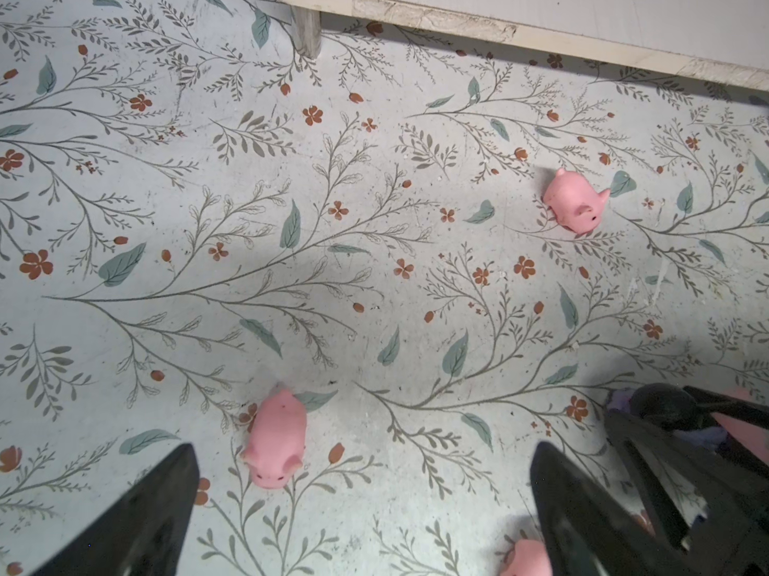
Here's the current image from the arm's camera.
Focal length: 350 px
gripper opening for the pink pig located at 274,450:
0.030 m
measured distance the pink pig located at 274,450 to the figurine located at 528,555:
0.151 m
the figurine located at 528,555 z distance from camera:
0.196 m
